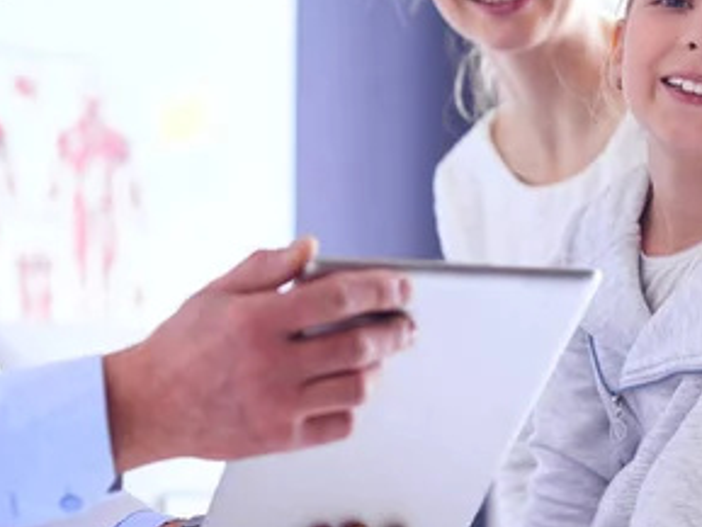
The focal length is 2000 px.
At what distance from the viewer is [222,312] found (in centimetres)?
101

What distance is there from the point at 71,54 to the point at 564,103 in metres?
1.88

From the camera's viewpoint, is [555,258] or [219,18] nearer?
[555,258]

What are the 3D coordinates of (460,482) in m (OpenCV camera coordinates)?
(0.07, 0.13, 1.23)

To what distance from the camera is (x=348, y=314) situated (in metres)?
0.99

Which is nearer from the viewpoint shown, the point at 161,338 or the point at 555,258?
the point at 161,338

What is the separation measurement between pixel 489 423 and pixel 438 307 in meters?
0.14

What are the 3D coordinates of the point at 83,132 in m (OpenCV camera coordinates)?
(-0.53, -0.26, 3.94)

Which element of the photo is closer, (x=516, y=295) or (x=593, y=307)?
(x=516, y=295)

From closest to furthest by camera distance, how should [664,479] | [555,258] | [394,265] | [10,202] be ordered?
[394,265] < [664,479] < [555,258] < [10,202]

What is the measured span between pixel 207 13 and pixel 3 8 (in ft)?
1.39

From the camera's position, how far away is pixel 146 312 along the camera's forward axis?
3939mm

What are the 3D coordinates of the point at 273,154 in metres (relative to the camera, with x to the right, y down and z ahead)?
(-0.16, -0.22, 4.12)

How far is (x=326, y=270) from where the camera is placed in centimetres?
100

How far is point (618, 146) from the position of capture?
2.12 m

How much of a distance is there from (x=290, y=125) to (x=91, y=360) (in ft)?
10.2

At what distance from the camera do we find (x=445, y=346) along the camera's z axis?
108 centimetres

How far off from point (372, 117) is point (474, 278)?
3.23 meters

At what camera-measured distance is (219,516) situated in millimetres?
1219

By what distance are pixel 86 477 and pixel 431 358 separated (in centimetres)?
20

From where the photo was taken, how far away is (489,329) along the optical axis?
1078 mm

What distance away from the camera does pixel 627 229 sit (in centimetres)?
167

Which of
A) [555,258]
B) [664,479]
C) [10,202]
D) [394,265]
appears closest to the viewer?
[394,265]
